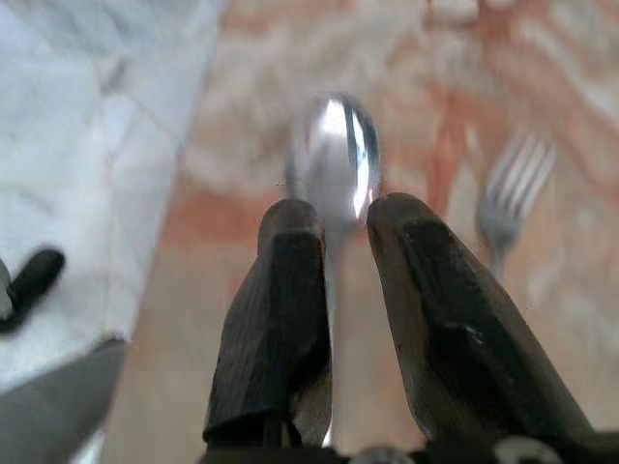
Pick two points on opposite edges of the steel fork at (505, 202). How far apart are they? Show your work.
True size ≈ 2.1 cm
Edge pixels: (484, 193), (528, 212)
Size in the image = sqrt((528 - 484)^2 + (212 - 193)^2) = 48 px
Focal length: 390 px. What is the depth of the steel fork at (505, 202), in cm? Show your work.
Depth = focal length * true size / size in the image = 390 * 2.1 / 48 = 17.1 cm
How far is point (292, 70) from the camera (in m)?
0.181
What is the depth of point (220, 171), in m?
0.160
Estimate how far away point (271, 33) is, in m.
0.186
